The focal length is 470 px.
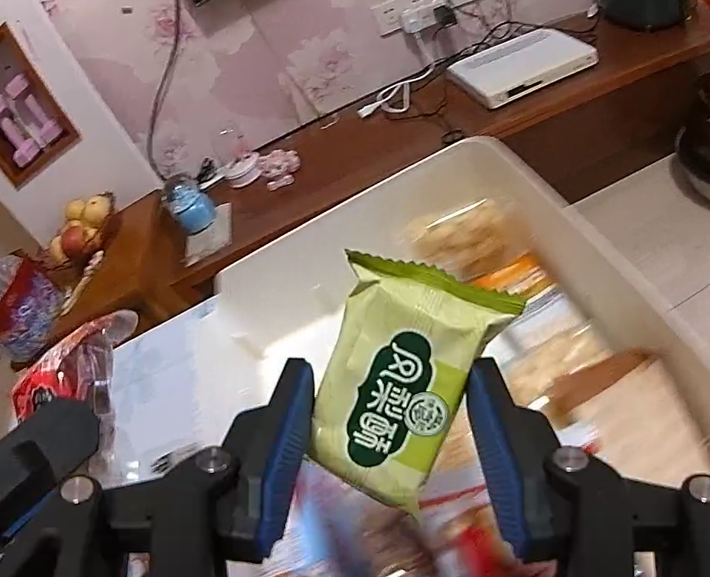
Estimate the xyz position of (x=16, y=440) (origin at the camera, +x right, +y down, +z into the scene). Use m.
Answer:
(-0.084, 0.039, 0.088)

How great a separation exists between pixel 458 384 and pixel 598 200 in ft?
4.109

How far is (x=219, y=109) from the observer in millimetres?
1180

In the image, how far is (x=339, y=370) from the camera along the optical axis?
0.384ft

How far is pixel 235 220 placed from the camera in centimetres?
110.1

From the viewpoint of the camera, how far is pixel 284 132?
127.4 cm

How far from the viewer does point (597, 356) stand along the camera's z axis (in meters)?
0.218

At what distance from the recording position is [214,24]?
101.0 centimetres

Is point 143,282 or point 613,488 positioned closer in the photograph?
point 613,488

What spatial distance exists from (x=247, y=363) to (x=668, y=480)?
289 millimetres

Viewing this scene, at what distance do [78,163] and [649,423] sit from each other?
1.316 metres

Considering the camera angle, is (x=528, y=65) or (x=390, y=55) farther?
(x=390, y=55)

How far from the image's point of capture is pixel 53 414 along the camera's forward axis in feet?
0.331

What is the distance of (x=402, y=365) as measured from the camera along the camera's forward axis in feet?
0.376

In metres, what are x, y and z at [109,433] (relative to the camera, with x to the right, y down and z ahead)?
(-0.067, 0.041, 0.111)

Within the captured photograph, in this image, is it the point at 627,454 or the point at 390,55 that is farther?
the point at 390,55

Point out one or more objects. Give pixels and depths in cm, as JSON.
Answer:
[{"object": "green snack packet", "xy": [407, 383], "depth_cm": 11.4}]

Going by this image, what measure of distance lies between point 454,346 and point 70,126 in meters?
1.251
